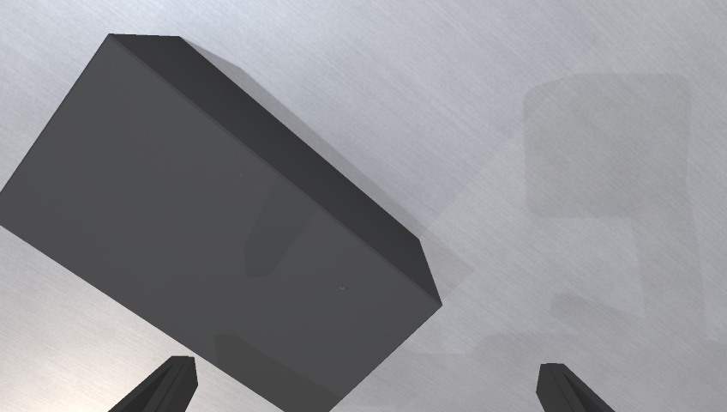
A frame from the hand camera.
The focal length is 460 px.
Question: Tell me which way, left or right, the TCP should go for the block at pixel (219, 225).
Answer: Should be left.

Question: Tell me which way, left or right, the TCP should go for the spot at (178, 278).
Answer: Should be left.

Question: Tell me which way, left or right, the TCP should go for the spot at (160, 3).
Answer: Should be left.

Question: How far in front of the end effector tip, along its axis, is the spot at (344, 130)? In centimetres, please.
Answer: 5.4 centimetres in the pointing direction.

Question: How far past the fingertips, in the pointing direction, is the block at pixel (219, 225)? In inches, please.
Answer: That'd be 0.5 inches.

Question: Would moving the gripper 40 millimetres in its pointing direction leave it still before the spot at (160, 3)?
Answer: Yes.

